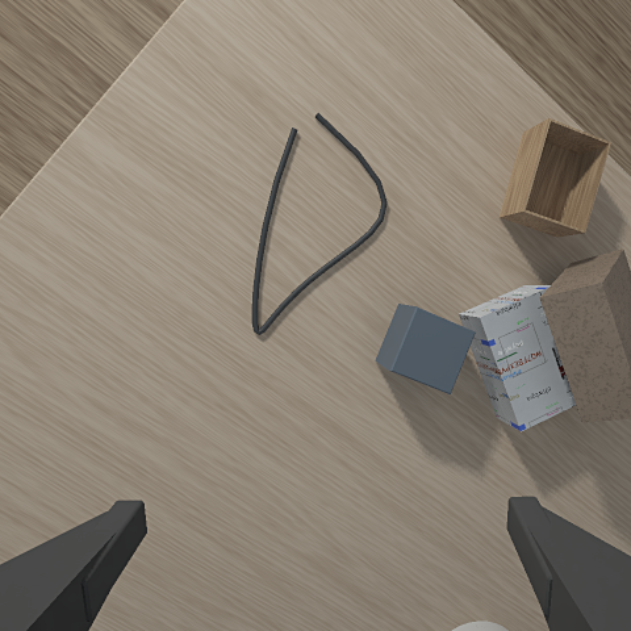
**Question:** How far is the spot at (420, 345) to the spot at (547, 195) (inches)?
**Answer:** 6.7 in

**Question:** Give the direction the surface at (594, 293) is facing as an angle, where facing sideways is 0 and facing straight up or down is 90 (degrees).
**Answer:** 42°

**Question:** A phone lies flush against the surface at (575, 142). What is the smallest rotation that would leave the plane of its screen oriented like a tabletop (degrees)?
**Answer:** 90°

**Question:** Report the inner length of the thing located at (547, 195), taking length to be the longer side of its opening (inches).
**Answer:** 2.6 in

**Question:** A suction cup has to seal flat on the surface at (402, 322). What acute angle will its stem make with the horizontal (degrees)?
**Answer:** 1°

